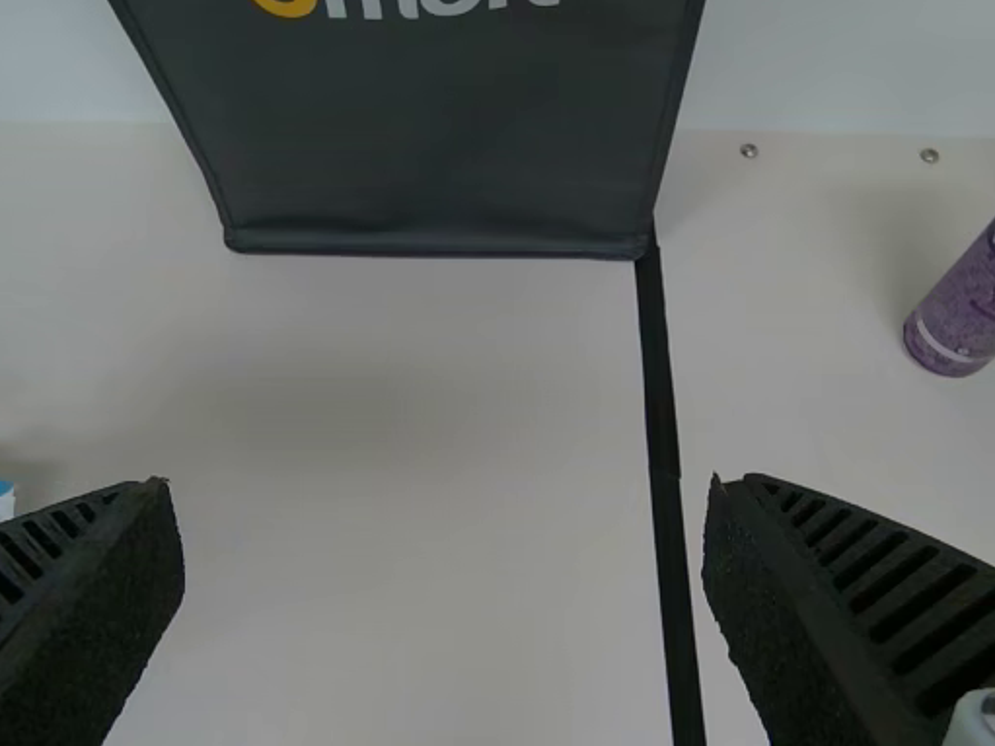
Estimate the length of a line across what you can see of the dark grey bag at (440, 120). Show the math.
True size ≈ 29.2 cm
Edge pixels: (176, 120), (674, 120)
Apparent size = 674 − 176 = 498 px
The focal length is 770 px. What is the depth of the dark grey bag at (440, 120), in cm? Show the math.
Distance from the camera = focal length × true size ÷ apparent size = 770 × 29.2 ÷ 498 = 45.1 cm
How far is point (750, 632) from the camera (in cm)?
9.8
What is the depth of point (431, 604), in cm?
43.3
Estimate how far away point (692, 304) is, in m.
0.525
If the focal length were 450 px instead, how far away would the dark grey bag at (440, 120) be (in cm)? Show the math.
Distance from the camera = focal length × true size ÷ apparent size = 450 × 29.2 ÷ 498 = 26.4 cm
